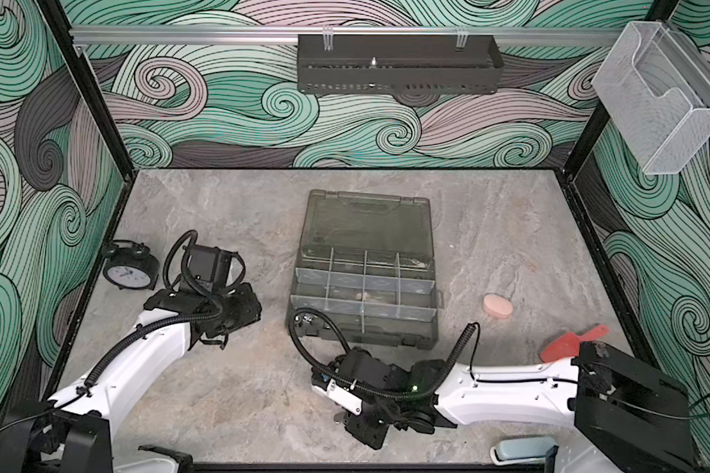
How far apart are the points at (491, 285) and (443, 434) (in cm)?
33.7
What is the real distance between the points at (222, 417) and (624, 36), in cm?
105.8
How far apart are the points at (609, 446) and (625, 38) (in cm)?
79.8
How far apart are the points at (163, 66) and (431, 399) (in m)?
0.880
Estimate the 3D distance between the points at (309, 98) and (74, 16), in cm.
51.8
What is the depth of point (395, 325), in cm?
94.9
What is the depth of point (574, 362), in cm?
48.1
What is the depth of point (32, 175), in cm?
88.7
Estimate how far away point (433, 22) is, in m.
0.970
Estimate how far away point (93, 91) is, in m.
1.061
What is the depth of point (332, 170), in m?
1.247
